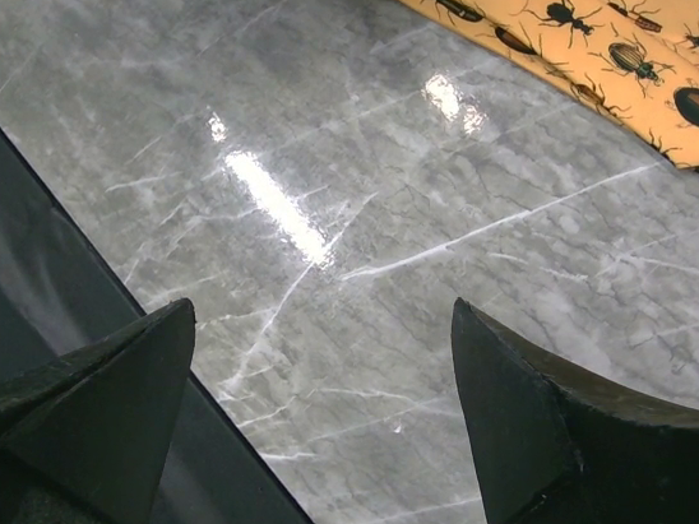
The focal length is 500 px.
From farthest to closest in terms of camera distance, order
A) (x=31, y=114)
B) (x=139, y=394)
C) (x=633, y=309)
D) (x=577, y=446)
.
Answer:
(x=31, y=114)
(x=633, y=309)
(x=139, y=394)
(x=577, y=446)

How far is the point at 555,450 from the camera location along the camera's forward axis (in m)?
0.078

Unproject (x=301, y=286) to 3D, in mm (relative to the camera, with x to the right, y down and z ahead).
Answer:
(-26, 13, 273)

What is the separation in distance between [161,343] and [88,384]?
0.034 metres

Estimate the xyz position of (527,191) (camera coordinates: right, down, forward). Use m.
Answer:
(0.086, -0.034, 0.244)

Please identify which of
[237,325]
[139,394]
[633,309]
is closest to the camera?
[139,394]

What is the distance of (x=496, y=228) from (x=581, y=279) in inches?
1.80

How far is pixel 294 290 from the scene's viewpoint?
0.899 ft

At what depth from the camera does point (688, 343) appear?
0.759 ft

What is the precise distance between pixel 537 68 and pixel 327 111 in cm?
10.5

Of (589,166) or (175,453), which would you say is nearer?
(589,166)

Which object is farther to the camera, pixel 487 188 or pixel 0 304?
pixel 0 304

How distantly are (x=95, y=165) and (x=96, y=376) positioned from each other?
0.250 meters

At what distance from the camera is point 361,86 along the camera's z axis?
259 mm

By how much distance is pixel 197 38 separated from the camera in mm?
279

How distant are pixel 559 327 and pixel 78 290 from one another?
0.275 meters

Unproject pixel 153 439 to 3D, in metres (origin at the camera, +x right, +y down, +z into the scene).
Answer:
(-0.046, 0.042, 0.117)

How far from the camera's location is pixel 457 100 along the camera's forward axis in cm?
24.9

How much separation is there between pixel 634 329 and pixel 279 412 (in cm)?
18.5

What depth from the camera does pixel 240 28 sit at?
10.75 inches

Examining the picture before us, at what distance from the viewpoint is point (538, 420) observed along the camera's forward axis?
0.084 m

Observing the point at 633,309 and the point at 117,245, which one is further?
the point at 117,245

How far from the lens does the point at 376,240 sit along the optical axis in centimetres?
26.2
